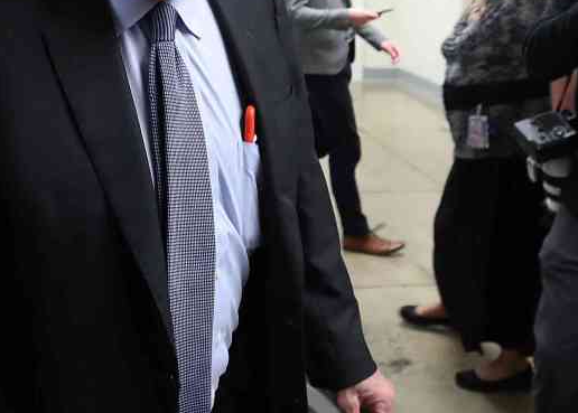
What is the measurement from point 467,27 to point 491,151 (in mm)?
417

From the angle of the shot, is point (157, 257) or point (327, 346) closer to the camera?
point (157, 257)

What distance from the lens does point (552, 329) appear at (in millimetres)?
2341

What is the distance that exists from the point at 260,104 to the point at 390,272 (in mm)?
3596

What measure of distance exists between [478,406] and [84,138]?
8.72ft

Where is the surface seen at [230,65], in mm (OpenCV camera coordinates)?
(-79, -190, 1288)

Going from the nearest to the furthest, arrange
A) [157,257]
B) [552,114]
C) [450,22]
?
[157,257] → [552,114] → [450,22]

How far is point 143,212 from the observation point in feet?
3.57

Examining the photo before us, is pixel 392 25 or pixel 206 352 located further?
pixel 392 25

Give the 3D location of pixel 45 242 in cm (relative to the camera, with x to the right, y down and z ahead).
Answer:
(-27, 4, 106)

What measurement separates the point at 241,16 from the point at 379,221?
4.54 m

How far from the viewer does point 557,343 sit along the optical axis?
2.33 meters

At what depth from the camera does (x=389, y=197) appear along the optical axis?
638 centimetres

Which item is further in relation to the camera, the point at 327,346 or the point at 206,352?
the point at 327,346

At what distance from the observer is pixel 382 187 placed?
6647 mm

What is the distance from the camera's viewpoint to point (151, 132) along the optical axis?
3.81 ft

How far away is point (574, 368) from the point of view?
2344 millimetres

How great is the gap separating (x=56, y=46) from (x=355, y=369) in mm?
684

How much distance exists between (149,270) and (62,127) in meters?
0.19

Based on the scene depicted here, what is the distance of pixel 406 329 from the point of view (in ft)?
13.5

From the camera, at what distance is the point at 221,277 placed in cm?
127

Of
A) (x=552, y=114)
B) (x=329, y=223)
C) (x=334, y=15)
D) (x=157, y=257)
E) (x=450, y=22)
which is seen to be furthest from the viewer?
(x=450, y=22)

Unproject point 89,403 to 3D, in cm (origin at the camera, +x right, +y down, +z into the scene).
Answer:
(-23, 23, 113)
